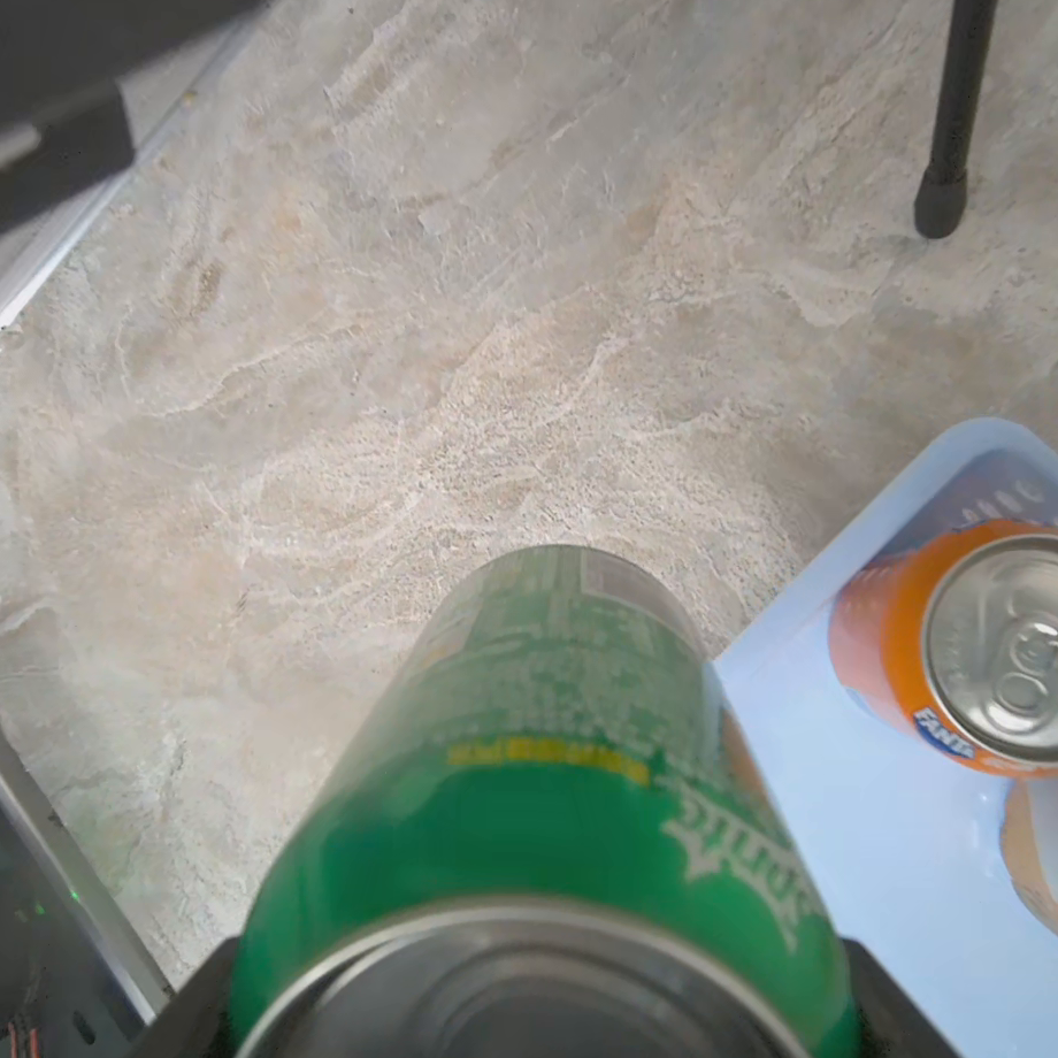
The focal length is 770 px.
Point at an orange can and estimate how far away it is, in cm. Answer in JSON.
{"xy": [991, 639], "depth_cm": 19.9}
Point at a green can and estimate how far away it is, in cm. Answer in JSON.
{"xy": [546, 970], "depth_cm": 6.6}
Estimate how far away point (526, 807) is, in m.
0.068
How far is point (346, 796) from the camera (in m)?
0.076
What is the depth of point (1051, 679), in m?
0.194
